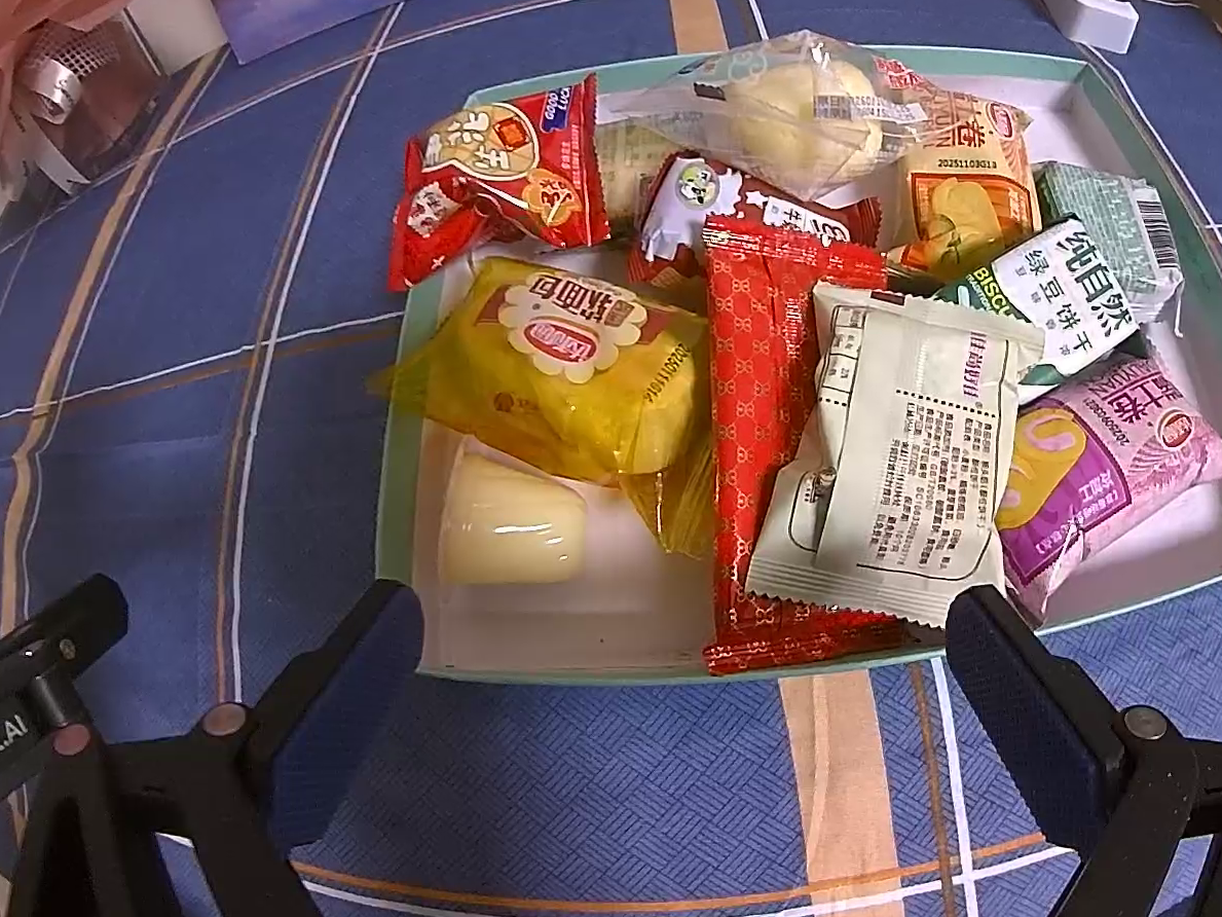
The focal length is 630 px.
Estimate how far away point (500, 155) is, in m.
0.19
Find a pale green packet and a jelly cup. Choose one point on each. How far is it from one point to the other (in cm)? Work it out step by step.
Pale green packet: at (904, 448), depth ≈ 14.0 cm
Jelly cup: at (509, 518), depth ≈ 16.3 cm
Difference in the image plane ≈ 10.0 cm
Depth difference = 16.3 − 14.0 = 2.3 cm
Distance = √(difference in the image plane² + depth difference²) = √(10.0² + 2.3²) = 10.3 cm
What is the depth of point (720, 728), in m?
0.16
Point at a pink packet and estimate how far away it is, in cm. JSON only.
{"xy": [1110, 468], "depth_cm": 13.9}
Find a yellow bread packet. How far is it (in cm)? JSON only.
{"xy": [564, 384], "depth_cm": 16.4}
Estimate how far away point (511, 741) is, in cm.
16.4
